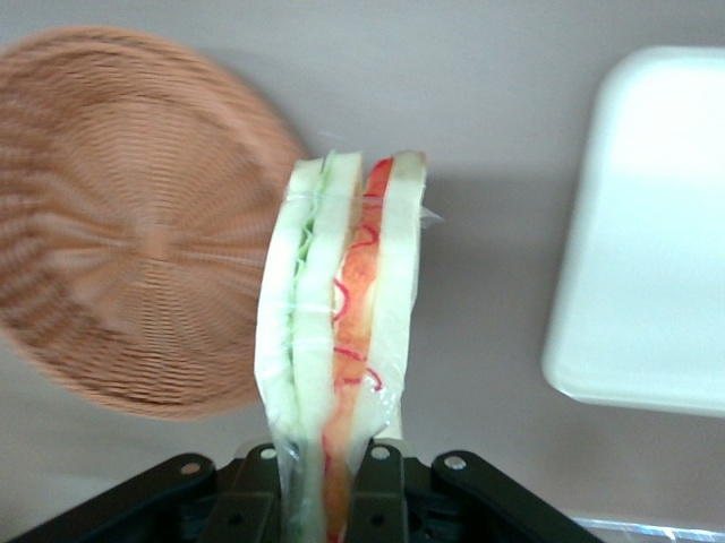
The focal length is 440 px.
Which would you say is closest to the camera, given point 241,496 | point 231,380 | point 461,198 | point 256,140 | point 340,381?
point 241,496

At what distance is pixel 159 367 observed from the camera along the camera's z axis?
1.285ft

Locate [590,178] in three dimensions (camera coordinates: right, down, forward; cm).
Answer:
(16.2, -7.2, 31.5)

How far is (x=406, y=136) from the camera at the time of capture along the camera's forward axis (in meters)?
0.322

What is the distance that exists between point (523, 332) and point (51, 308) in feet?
1.335

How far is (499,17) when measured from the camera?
289 mm

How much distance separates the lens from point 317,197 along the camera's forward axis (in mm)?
145

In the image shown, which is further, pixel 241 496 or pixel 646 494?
pixel 646 494

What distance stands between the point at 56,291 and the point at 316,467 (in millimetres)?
375

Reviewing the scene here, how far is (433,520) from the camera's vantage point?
10.6cm

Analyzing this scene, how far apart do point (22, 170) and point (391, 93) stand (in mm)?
295

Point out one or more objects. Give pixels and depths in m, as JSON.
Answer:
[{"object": "sandwich", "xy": [339, 317], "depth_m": 0.125}, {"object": "cream-beige tray", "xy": [656, 227], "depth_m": 0.323}, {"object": "round reddish-brown wicker basket", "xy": [126, 227], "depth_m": 0.363}]

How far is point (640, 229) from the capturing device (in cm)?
32.4

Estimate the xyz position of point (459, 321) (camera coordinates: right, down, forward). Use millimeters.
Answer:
(79, 37, 371)

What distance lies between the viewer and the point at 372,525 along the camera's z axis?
8.3 centimetres

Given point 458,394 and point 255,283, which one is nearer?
point 255,283

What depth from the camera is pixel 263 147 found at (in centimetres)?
28.3

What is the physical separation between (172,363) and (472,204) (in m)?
0.293
